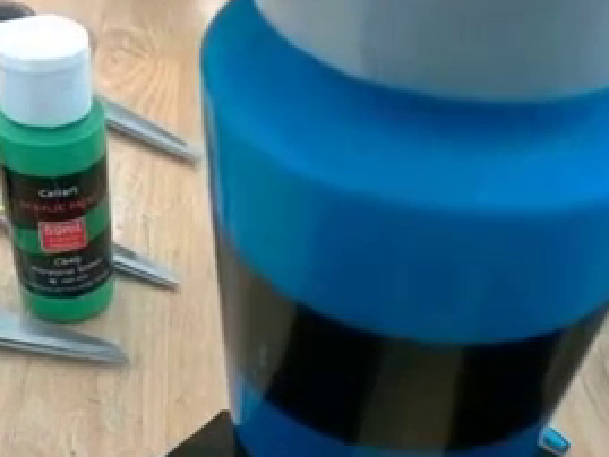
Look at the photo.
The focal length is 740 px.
Operator: I'm curious how wide the green bottle at <48, 116> is. Report lengths in cm. Format: JSON
Robot: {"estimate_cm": 3.0}
Operator: Work out how long the green bottle at <48, 116> is. Report lengths in cm. Format: JSON
Robot: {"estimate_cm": 9.9}
Operator: Please estimate how far the white cap at <37, 41> lies from the green bottle at <48, 116>. Report lengths in cm. Format: JSON
Robot: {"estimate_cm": 2.0}
